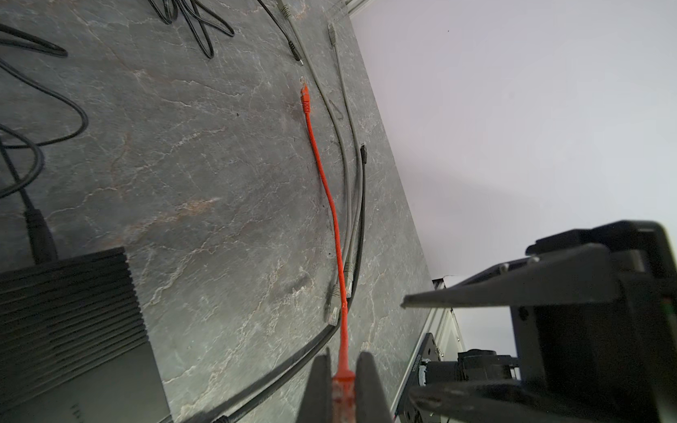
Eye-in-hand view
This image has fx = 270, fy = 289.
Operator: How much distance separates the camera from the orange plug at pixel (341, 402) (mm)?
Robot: 83 millimeters
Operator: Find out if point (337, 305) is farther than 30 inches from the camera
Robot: No
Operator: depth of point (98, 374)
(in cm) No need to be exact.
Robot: 13 centimeters
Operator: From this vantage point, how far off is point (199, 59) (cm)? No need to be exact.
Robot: 26 centimeters
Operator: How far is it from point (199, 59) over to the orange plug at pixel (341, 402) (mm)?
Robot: 291 millimeters
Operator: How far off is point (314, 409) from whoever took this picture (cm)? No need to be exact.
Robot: 7 centimeters
